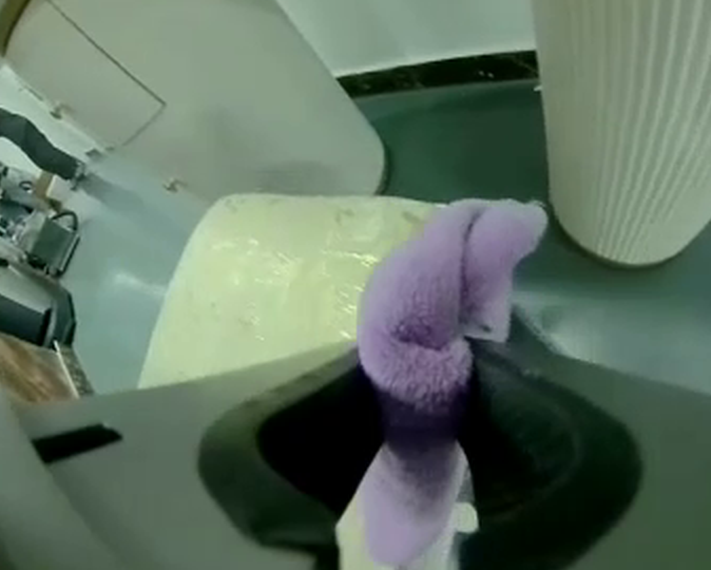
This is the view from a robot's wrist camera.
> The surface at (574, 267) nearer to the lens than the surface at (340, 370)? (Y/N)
N
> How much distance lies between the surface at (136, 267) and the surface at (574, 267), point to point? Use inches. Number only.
63.4
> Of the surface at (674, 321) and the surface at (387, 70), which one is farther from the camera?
surface at (387, 70)
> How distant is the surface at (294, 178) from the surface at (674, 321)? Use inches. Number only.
27.3
